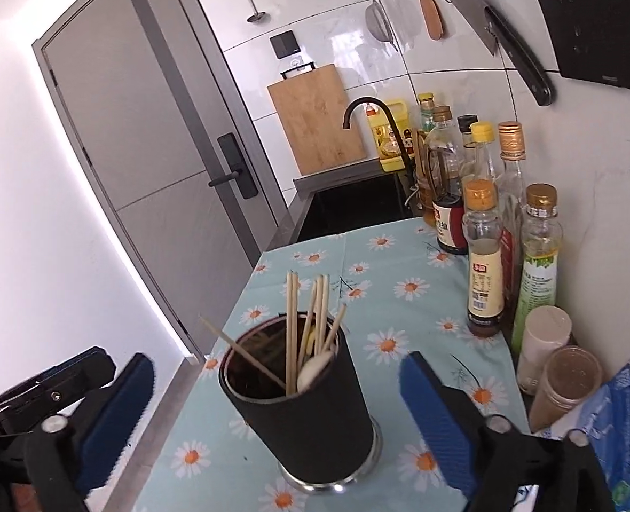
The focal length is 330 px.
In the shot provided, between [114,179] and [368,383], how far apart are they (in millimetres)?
1499

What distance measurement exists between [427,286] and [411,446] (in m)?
0.282

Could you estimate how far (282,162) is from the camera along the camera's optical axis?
1225mm

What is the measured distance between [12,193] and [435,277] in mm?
1608

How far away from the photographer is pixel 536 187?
0.851 ft

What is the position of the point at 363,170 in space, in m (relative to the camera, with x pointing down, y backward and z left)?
(-0.312, -1.161, -0.182)

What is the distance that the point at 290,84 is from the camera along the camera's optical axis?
104.2 centimetres

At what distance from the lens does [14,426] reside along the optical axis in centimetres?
8.4

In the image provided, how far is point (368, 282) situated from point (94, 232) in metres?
1.481

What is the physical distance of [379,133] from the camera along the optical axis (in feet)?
3.479

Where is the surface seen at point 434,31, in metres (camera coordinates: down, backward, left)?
(-0.406, -0.467, -0.231)

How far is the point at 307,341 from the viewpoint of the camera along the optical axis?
0.285 metres

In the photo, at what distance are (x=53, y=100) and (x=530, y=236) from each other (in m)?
1.897

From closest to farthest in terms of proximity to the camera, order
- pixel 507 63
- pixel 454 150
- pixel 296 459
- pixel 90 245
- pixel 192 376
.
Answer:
pixel 296 459 → pixel 507 63 → pixel 454 150 → pixel 90 245 → pixel 192 376

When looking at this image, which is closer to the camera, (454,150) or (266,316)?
(454,150)

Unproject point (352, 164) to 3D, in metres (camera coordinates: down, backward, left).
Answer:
(-0.335, -1.167, -0.142)

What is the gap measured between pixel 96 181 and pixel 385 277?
148.6 centimetres

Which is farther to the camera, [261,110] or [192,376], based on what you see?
[192,376]

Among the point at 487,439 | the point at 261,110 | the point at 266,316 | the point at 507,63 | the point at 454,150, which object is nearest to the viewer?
the point at 487,439

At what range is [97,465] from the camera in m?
0.059

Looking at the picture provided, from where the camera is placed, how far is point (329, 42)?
96.4cm

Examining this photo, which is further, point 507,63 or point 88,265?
point 88,265

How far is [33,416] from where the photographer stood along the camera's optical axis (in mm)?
98
